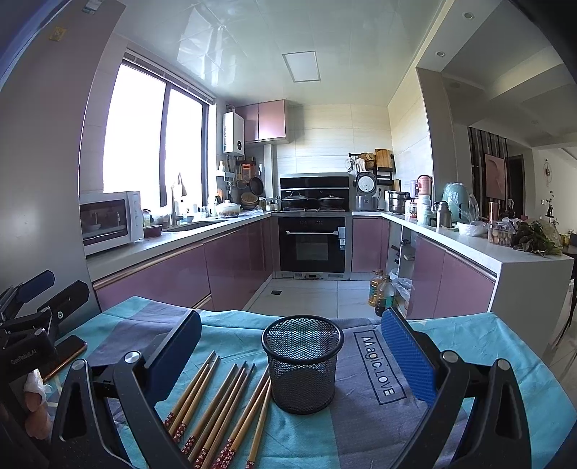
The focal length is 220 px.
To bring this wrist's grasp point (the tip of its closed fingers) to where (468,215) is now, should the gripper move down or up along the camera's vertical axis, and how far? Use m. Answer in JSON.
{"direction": "up", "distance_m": 0.291}

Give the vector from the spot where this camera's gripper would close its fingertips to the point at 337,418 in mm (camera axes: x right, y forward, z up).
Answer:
(56, 73, -164)

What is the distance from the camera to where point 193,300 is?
43.48 inches

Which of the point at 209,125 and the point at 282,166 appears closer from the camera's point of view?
the point at 209,125

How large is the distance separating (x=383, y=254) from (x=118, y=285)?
2.436 metres

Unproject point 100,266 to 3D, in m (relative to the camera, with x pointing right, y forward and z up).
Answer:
(-0.633, 0.537, -0.057)

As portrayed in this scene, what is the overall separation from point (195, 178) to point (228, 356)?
2325 millimetres

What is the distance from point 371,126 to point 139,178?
2.816 m

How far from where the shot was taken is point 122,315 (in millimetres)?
412

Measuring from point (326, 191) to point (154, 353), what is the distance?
9.080 feet

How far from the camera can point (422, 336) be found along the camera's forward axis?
0.076m

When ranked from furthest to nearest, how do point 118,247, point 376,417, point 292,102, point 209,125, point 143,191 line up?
point 292,102
point 209,125
point 143,191
point 118,247
point 376,417

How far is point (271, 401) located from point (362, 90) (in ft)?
9.679

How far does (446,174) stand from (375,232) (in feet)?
3.501

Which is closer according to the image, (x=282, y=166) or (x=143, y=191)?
(x=143, y=191)

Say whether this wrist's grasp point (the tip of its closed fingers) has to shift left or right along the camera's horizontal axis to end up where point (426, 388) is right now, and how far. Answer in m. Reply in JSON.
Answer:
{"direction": "right", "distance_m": 0.049}

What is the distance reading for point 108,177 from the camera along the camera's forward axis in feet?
3.507

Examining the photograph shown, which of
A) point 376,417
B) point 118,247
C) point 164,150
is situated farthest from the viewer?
point 164,150

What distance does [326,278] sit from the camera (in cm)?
259.0

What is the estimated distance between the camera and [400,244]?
5.863ft

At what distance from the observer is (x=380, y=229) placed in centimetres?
232.9

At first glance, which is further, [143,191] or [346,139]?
[346,139]

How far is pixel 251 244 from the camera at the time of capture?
2.041 metres

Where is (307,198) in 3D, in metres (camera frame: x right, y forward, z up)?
(0.206, 2.608, 0.611)

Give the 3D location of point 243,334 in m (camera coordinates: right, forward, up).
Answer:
(-0.083, 0.375, -0.153)

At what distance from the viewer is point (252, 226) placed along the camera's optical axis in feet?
6.759

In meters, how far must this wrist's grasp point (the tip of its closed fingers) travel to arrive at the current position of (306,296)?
2.150
